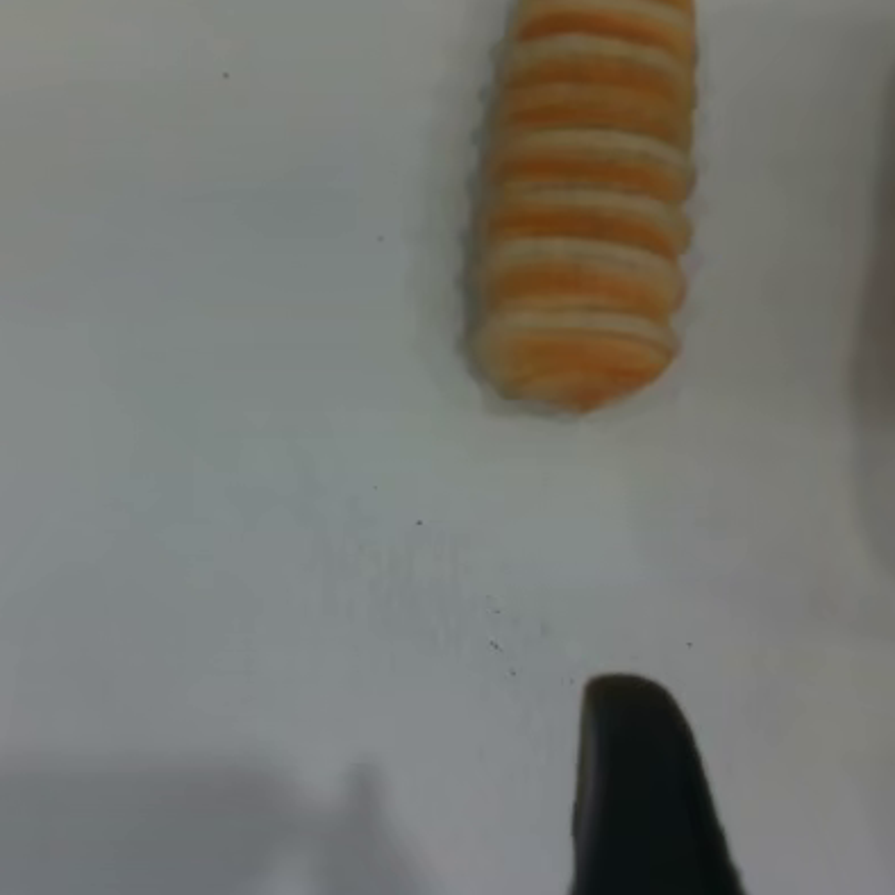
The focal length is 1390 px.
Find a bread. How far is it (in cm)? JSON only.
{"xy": [582, 178], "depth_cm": 40.6}
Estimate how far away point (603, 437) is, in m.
0.42
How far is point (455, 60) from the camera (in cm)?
45.1
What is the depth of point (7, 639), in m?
0.39
